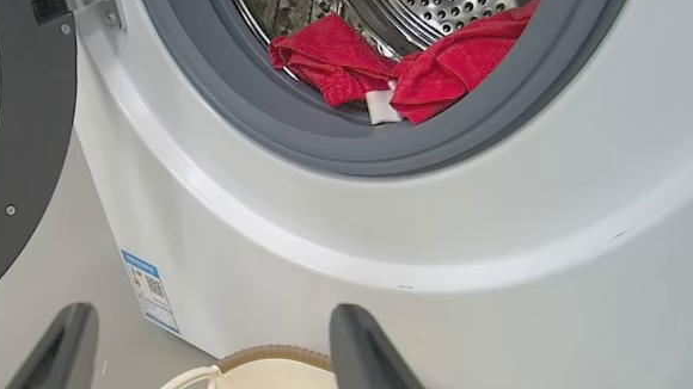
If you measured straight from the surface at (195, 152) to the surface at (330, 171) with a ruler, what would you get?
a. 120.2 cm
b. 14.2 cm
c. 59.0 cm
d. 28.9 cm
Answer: b. 14.2 cm
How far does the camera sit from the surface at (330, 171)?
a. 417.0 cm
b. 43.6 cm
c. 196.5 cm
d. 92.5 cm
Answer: b. 43.6 cm
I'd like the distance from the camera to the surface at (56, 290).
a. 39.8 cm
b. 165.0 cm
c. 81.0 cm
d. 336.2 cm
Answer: c. 81.0 cm
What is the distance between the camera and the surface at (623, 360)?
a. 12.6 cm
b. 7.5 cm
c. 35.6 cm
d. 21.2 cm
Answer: c. 35.6 cm
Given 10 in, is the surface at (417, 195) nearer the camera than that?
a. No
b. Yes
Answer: a. No
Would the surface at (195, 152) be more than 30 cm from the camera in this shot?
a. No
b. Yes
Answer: b. Yes
